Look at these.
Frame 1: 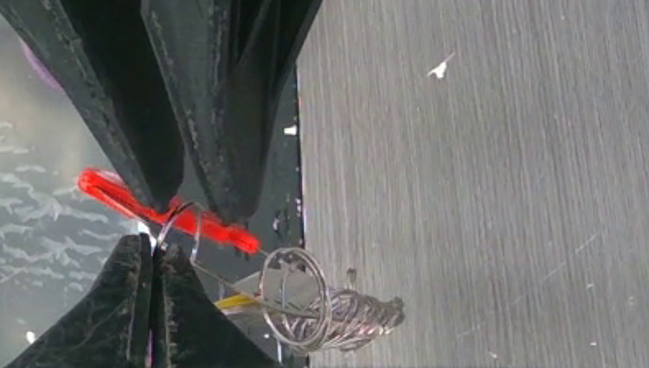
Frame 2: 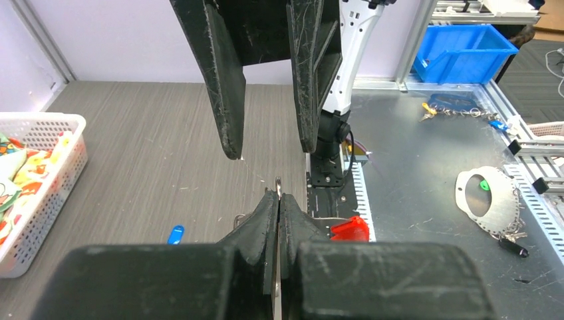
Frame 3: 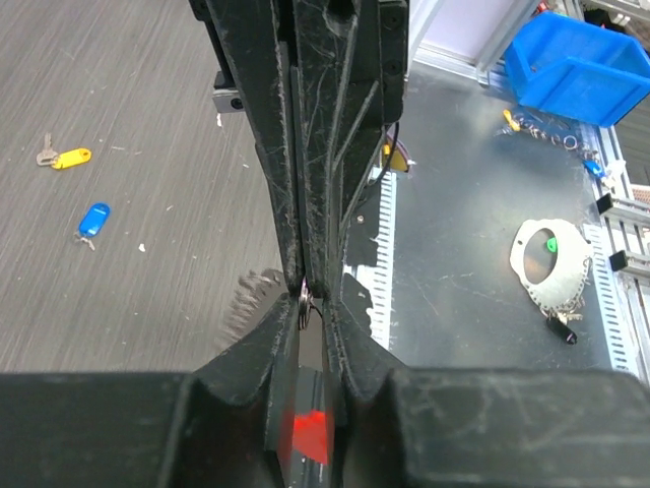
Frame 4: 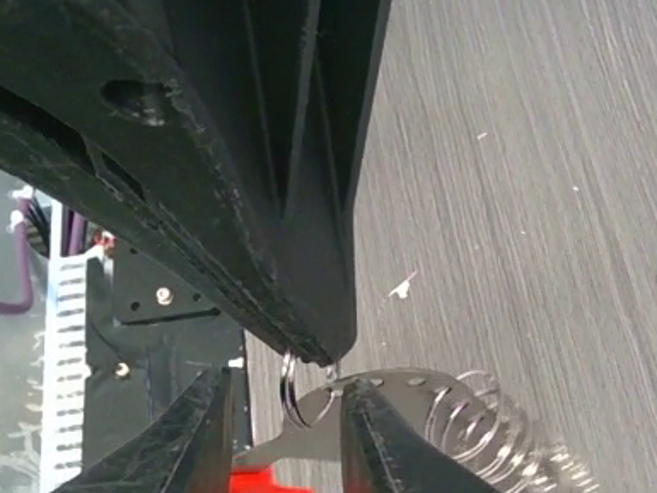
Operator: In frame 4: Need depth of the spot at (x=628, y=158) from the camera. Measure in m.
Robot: About 0.480 m
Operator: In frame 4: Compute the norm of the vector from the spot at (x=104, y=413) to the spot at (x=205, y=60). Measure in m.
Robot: About 0.372 m
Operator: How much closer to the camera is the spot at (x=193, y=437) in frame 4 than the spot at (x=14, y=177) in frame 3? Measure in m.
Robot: 0.417 m
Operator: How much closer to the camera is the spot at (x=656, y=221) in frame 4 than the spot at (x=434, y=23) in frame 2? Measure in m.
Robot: 0.581 m
